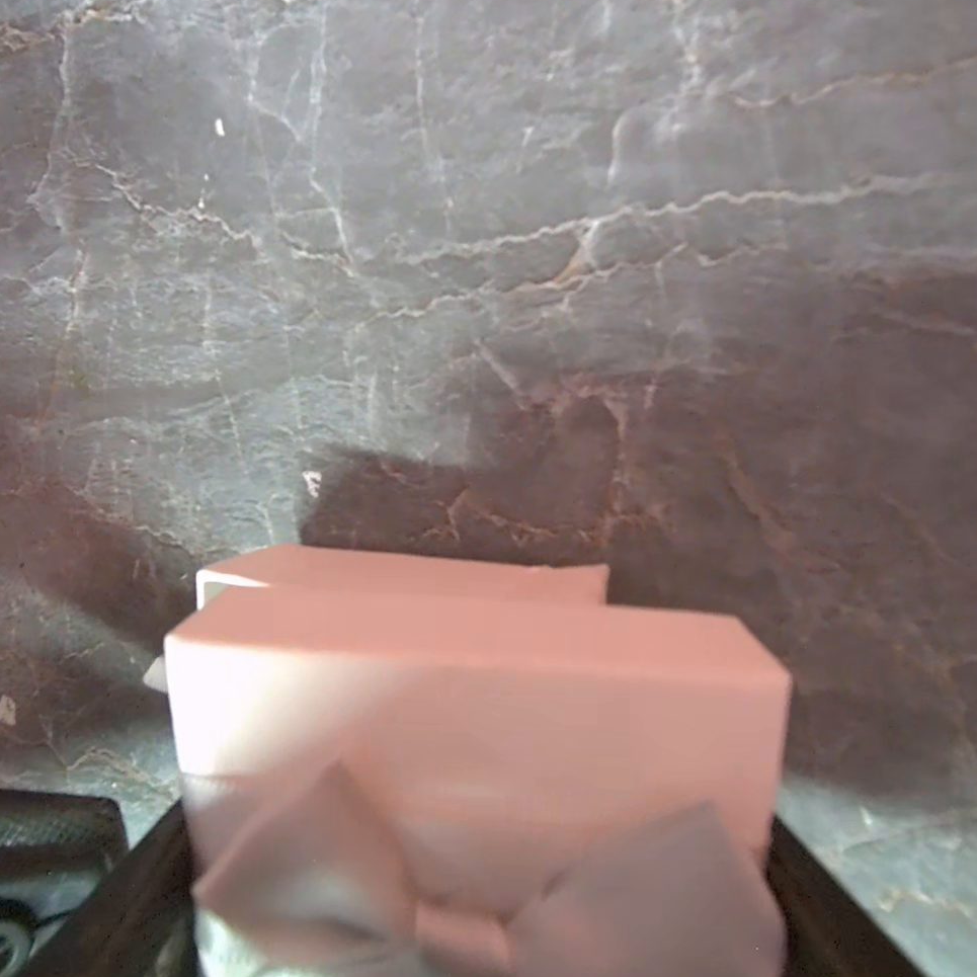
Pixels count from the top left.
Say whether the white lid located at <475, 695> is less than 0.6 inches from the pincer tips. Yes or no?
No
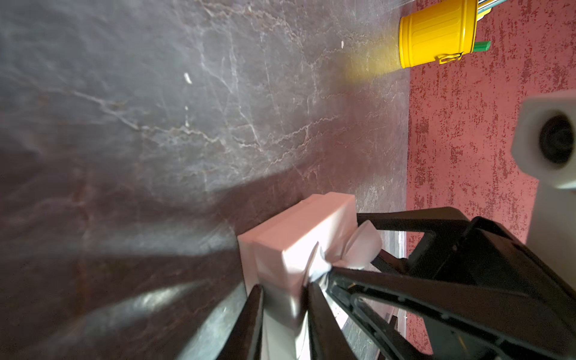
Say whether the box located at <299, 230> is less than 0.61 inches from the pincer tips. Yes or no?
No
